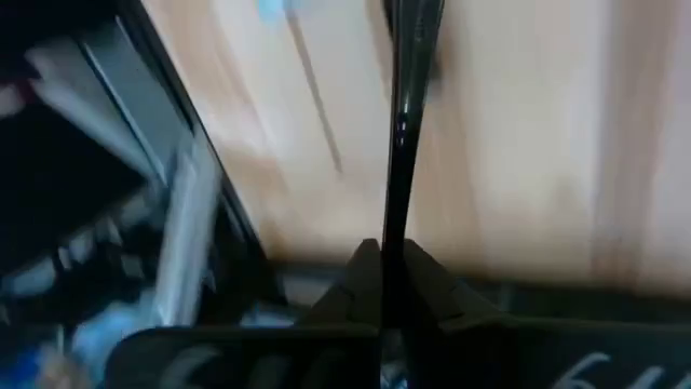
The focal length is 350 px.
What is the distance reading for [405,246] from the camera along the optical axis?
0.10 m

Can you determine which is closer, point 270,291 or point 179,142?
point 179,142

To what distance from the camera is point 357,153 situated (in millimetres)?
200

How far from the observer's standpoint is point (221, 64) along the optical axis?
8.20 inches

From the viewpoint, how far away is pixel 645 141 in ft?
0.45

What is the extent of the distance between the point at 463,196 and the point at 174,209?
19.1 cm

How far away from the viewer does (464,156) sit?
17.3cm

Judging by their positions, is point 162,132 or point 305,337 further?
point 162,132

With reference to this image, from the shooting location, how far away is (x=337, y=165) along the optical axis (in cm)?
21.1

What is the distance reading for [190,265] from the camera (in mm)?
242

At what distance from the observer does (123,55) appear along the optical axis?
8.61 inches

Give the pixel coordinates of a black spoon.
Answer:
(405,108)

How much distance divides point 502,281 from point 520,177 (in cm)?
6.9

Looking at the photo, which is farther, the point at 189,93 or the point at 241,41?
the point at 189,93

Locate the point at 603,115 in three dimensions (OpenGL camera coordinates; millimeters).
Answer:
(101, 33, -138)

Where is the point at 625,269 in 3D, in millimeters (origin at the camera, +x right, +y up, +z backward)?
(134, -35, -167)

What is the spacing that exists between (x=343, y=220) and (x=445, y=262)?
70 millimetres

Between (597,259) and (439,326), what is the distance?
0.15 m
